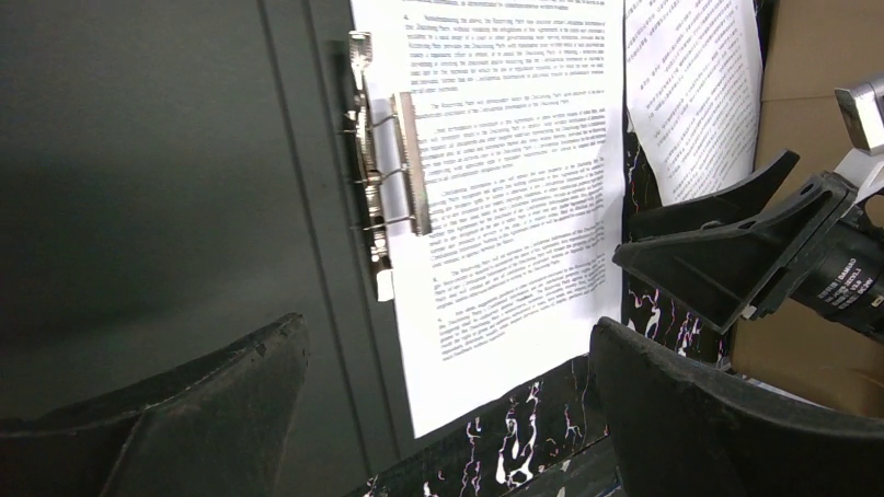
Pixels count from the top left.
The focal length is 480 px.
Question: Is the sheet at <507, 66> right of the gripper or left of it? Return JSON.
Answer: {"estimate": "right"}

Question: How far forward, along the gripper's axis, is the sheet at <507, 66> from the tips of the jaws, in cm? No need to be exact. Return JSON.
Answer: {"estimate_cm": 19}

